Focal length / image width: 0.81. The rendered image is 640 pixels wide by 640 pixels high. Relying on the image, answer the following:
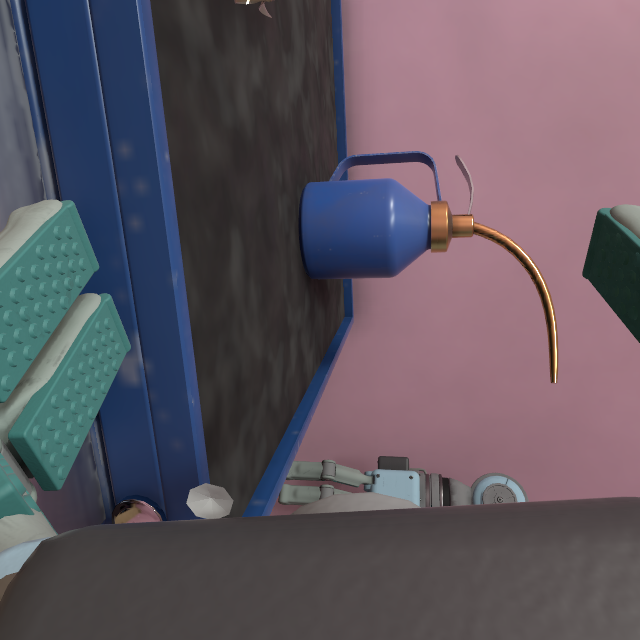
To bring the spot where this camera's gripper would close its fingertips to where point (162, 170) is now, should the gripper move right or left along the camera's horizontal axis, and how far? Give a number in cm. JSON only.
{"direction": "left", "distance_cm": 5.5}

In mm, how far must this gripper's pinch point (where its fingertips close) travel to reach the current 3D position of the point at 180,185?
98

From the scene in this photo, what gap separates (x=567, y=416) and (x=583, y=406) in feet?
0.072

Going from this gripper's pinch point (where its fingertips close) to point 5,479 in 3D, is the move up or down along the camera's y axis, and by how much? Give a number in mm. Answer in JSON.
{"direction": "down", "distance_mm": 32}

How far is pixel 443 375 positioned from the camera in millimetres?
658

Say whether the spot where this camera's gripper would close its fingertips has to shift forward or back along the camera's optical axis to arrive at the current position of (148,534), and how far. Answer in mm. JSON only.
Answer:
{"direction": "back", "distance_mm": 108}

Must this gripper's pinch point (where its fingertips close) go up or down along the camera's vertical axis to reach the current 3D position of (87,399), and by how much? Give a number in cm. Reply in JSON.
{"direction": "down", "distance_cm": 3.3}

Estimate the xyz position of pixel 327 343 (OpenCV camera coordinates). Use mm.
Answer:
(7, 23, 517)

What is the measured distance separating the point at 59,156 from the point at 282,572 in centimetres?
18.1

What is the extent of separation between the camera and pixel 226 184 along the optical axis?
0.816ft

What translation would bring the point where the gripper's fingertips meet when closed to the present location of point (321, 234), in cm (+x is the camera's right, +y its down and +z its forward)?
(-0.4, -4.8, 25.9)

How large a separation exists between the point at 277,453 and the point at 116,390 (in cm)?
16.0

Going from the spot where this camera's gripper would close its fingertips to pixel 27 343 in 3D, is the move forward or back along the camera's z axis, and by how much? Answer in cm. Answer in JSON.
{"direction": "back", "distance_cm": 3.0}

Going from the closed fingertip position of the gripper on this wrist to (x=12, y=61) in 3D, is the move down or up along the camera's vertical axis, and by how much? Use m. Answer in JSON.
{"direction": "up", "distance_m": 0.064}

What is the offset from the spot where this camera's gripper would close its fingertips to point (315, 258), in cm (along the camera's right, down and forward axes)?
(-0.9, -3.2, 26.8)

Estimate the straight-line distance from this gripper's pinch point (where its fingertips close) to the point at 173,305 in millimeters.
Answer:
72

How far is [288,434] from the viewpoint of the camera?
0.355 metres

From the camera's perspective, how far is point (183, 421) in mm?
189

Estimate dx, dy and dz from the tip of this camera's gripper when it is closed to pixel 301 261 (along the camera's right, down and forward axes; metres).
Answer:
(-0.020, -0.030, 0.274)

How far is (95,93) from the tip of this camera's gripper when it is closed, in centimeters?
9.8
